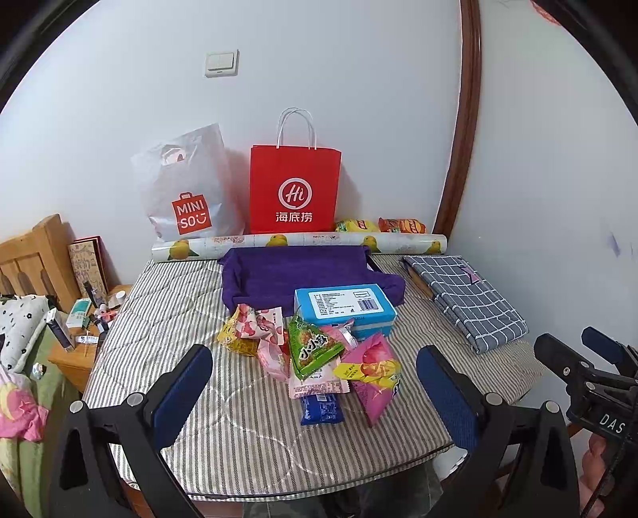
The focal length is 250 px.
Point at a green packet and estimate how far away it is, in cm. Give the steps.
Position in the image: (313, 348)
Endpoints: (290, 321), (323, 365)
Span in the image = √((323 - 290)² + (365 - 321)²) = 55 px
Real span ≈ 7.1 cm
Distance from the camera = focal length · real span / span in the image = 250 · 7.1 / 55 = 32.3 cm
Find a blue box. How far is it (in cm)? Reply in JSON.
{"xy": [364, 303], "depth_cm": 39.9}
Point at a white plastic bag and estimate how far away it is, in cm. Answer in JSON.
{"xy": [182, 177], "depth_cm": 46.8}
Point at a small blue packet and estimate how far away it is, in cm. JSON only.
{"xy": [319, 407], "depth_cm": 27.4}
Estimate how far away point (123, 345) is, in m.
0.32
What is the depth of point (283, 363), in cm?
30.2
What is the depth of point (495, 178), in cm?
58.4
